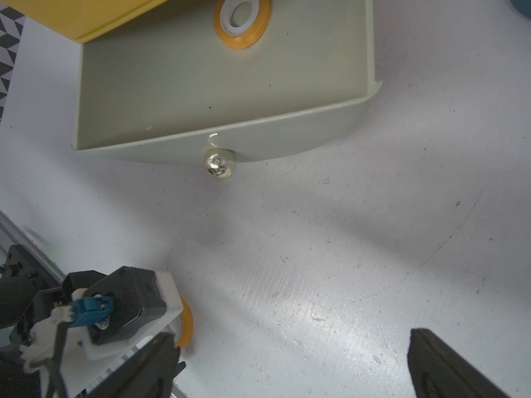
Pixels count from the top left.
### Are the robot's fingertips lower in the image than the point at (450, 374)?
no

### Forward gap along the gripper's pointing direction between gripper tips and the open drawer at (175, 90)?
approx. 20 centimetres

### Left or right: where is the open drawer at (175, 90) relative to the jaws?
left

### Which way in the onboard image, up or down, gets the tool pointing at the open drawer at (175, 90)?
up

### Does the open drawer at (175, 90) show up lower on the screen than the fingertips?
no

